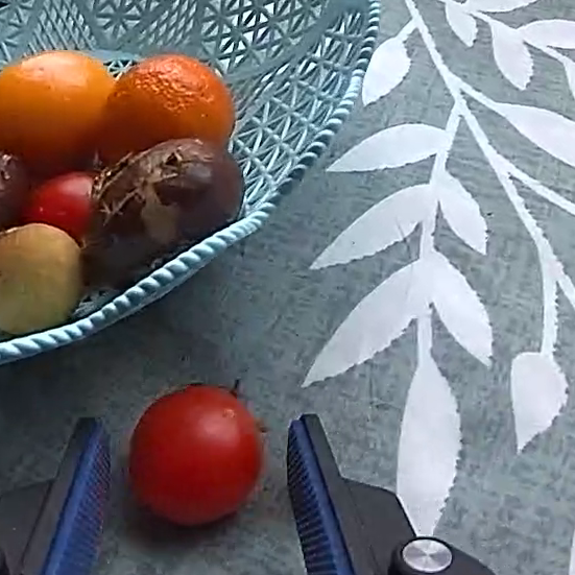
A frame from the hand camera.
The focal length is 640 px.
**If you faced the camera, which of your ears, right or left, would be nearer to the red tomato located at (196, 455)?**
Right

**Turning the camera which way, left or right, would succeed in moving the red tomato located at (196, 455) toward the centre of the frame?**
Left

